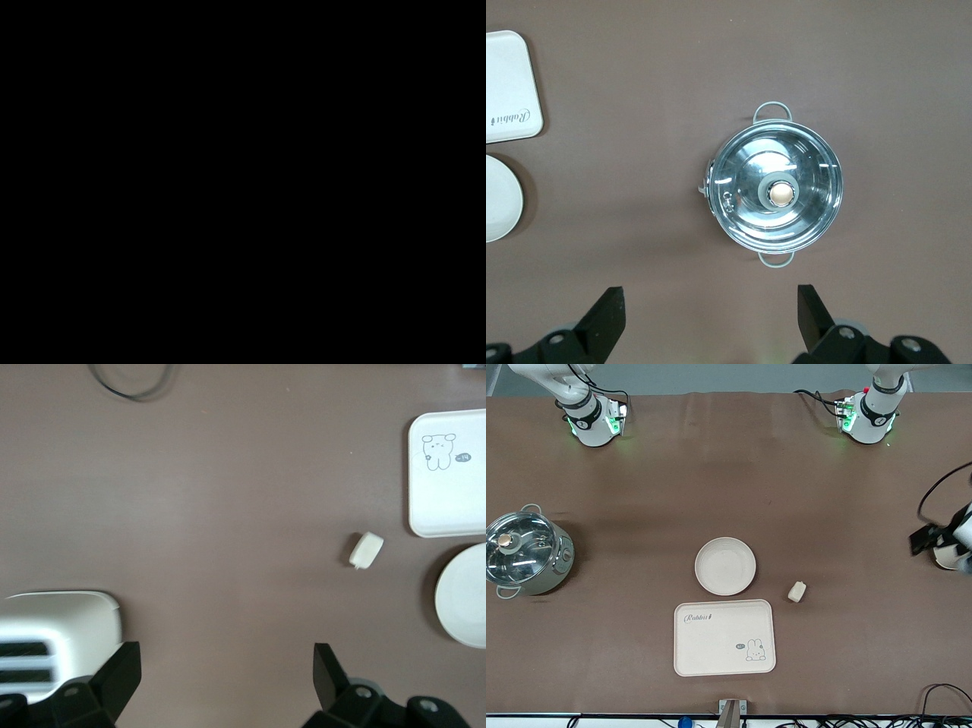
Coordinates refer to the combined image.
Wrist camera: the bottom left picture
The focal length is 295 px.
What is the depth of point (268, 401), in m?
0.524
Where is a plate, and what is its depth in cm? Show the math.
Pixel: (464, 607)
Opposite edges: (460, 553), (460, 642)
Span in the image = 642 - 553 = 89 px
Physical span ≈ 17.3 cm
Depth = focal length × physical span / span in the image = 295 × 17.3 / 89 = 57.3 cm
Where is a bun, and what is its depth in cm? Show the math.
Pixel: (367, 550)
Opposite edges: (355, 568), (375, 534)
Span in the image = √((375 - 355)² + (568 - 534)²) = 39 px
Physical span ≈ 7.0 cm
Depth = focal length × physical span / span in the image = 295 × 7.0 / 39 = 52.9 cm
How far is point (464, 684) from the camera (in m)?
0.585
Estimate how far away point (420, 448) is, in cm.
52.8
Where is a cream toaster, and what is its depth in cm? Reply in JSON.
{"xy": [53, 630], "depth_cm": 41.2}
